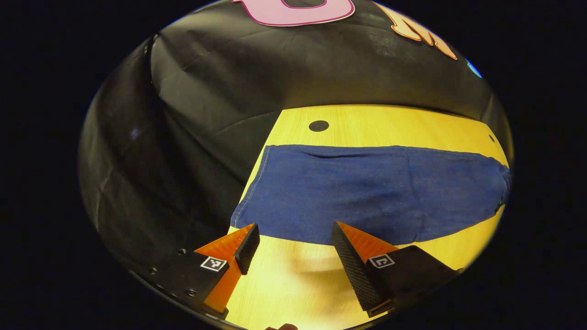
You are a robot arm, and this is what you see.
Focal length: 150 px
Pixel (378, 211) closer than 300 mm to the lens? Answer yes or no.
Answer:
yes
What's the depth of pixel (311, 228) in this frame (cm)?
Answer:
around 16 cm
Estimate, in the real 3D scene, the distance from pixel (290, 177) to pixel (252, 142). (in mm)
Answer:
around 307 mm
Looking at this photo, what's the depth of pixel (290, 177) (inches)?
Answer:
around 9 in
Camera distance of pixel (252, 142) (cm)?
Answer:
around 47 cm
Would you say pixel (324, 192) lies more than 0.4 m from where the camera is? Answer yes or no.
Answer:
no
